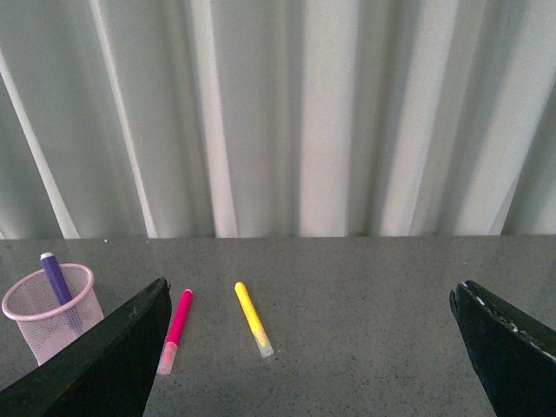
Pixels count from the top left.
For the fingertips to be even with the pink pen at (170,347), the arm must advance 206mm.
The horizontal and vertical correction to target the pink pen at (170,347) is 140mm left and 285mm down.
